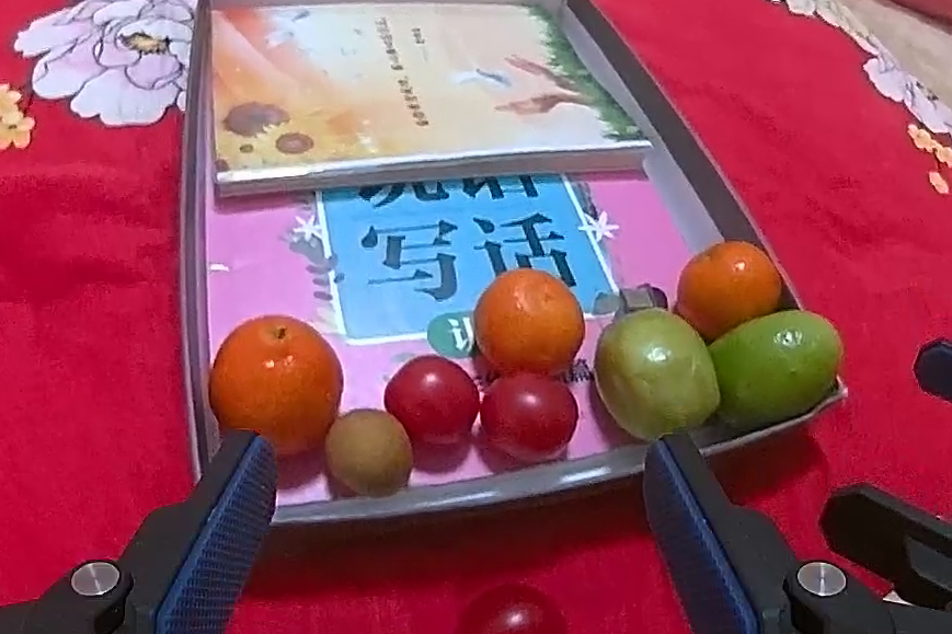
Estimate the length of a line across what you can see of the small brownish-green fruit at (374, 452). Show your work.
Physical size: about 2.5 cm
Endpoints: (324, 452), (412, 452)
Size in pixels = 412 - 324 = 88 px
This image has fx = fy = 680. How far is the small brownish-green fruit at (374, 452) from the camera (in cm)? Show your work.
Depth = focal length * physical size / size in pixels = 680 * 2.5 / 88 = 19.3 cm
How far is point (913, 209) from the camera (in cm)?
34.9
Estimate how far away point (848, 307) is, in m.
0.293
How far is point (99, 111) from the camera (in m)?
0.273
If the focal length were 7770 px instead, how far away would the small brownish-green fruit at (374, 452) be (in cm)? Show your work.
Depth = focal length * physical size / size in pixels = 7770 * 2.5 / 88 = 220.7 cm
